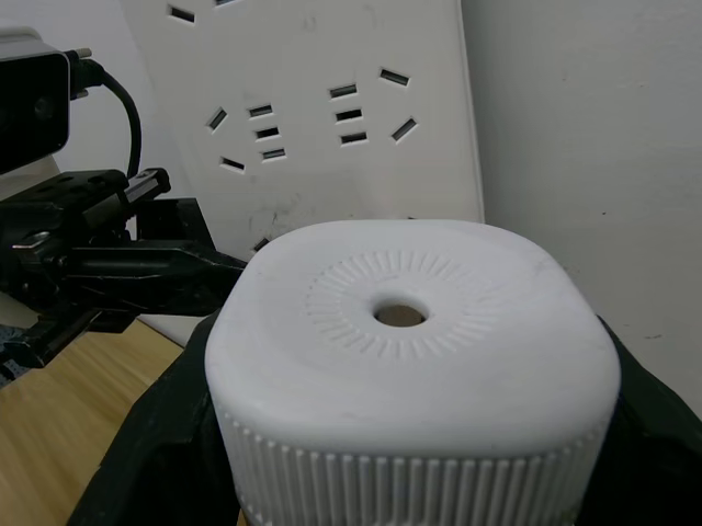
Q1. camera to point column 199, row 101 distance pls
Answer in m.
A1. 0.108 m

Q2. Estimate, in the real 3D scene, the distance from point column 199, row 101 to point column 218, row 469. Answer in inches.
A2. 3.4 in

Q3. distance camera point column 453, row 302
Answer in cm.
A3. 6.9 cm

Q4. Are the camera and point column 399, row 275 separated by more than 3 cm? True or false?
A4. True

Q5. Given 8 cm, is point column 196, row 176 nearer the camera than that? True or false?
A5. False

